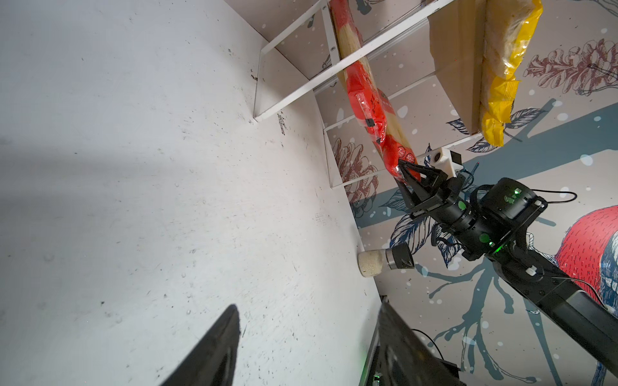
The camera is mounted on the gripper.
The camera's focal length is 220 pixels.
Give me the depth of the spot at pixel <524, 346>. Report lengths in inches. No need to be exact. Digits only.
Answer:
22
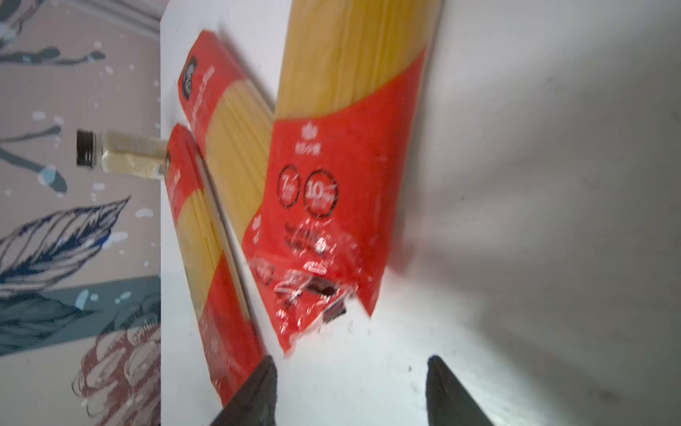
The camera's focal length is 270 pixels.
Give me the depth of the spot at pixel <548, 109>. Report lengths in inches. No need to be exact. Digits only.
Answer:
4
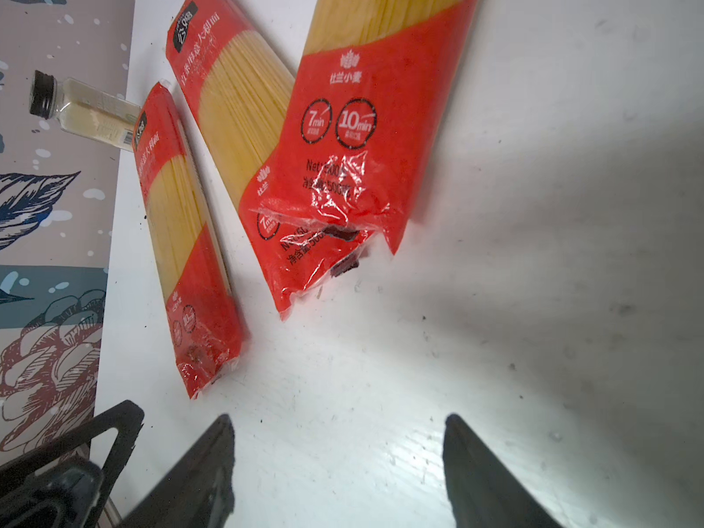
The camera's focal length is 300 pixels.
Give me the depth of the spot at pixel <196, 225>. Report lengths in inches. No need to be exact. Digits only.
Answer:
10
